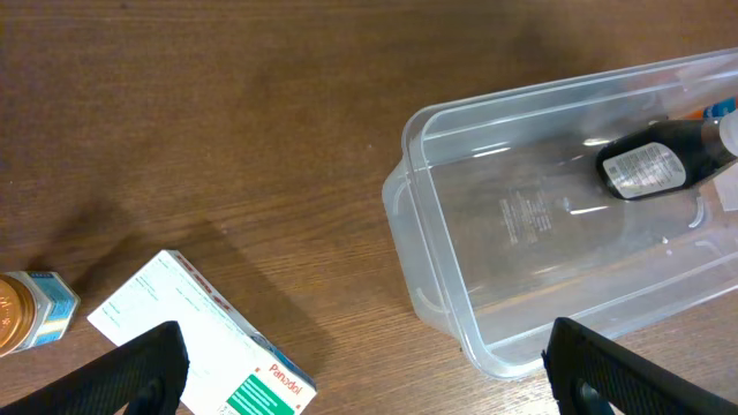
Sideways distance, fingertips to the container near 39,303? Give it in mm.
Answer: Seen from the wrist camera, the container near 39,303 is offset from the fingertips by 163 millimeters to the left.
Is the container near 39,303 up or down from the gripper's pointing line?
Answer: To aim directly at the container near 39,303, the end effector must shift, in its own frame, down.
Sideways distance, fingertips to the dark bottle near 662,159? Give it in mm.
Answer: Seen from the wrist camera, the dark bottle near 662,159 is offset from the fingertips by 200 millimeters to the right.
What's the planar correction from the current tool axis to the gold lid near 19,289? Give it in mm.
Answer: Aligning the claw with the gold lid near 19,289 in gripper coordinates takes 167 millimeters to the left and 41 millimeters down.
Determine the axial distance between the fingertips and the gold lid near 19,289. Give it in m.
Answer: In the gripper's forward direction, the gap from the tips to the gold lid near 19,289 measures 0.070 meters.
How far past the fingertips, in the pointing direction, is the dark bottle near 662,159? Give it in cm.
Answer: The remaining forward travel before the fingers are even with the dark bottle near 662,159 is 17.2 centimeters.
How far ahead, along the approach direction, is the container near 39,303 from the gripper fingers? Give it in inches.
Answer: Along where the gripper points, the separation between its tips and the container near 39,303 is 2.8 inches.
